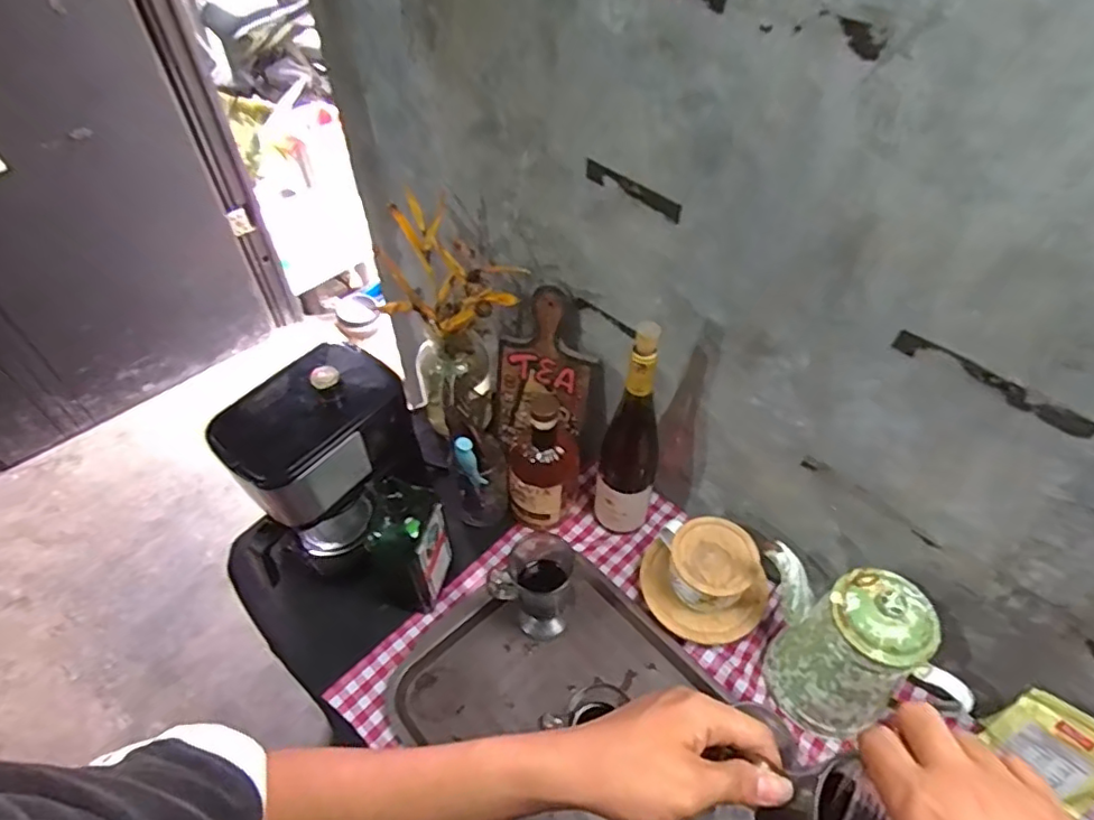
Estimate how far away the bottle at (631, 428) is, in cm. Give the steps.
Endpoints: (653, 322), (615, 534)
Real size ≈ 25.7 cm
Apparent size = sqrt((653 - 615)^2 + (534 - 322)^2) = 215 px
Focal length ≈ 630 px
Distance from the camera = focal length * real size / apparent size = 630 * 25.7 / 215 = 75.3 cm
